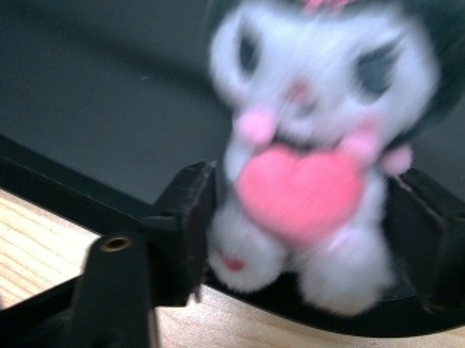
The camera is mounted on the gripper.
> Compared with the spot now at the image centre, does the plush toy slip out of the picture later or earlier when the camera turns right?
later
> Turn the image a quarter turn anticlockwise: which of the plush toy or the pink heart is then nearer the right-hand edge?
the pink heart
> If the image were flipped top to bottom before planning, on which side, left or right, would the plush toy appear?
right
